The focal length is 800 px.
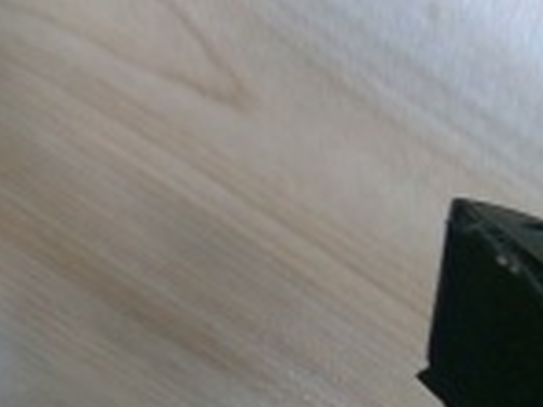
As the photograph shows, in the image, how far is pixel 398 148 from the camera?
0.475 feet

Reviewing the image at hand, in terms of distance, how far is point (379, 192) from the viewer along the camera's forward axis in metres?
0.145

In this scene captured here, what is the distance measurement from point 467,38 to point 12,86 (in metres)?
0.078

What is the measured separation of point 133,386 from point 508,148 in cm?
7.8

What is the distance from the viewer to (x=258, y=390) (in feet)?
0.473

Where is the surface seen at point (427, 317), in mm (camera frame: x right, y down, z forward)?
(27, 20, 149)

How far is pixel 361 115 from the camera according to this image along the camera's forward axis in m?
0.143

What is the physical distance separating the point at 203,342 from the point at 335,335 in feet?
0.077

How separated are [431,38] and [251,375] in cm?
6.6

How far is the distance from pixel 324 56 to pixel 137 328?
5.7 centimetres

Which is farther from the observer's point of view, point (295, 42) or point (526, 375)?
point (295, 42)

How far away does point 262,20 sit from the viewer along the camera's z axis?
13.8 cm

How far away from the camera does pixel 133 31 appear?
0.133 meters

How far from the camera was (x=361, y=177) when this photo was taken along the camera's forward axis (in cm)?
14.4

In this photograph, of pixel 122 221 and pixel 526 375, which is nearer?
pixel 526 375

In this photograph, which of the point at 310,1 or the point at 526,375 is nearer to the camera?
the point at 526,375

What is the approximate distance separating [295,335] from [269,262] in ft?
0.046

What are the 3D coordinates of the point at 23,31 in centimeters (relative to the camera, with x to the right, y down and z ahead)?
(-4.1, -2.9, 12.9)

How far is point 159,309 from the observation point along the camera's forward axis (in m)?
0.139

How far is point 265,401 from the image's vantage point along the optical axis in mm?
145

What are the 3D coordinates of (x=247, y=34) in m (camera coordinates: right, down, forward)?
(-0.005, -0.029, 0.137)
